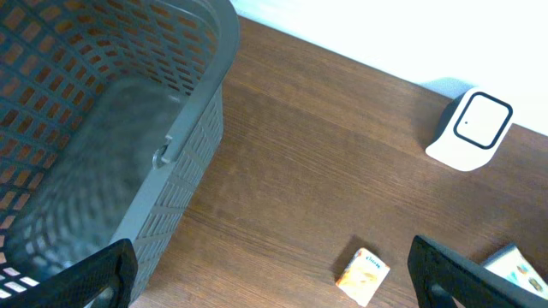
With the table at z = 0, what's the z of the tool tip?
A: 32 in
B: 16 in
B

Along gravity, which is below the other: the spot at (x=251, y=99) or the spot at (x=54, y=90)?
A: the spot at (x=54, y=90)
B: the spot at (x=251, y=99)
B

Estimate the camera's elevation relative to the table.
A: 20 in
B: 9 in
A

